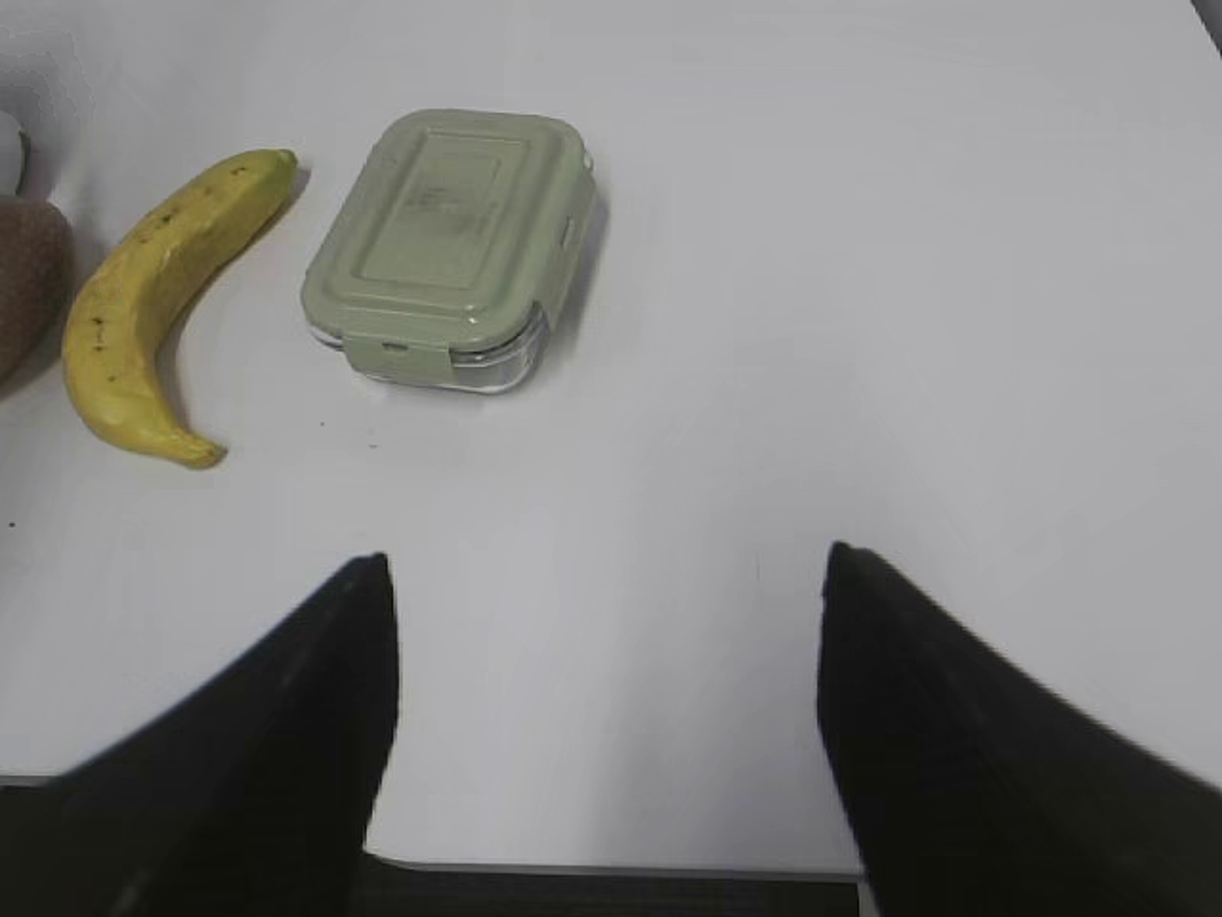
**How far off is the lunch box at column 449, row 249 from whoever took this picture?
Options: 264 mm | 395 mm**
395 mm

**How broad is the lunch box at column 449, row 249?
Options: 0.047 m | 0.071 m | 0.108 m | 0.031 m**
0.108 m

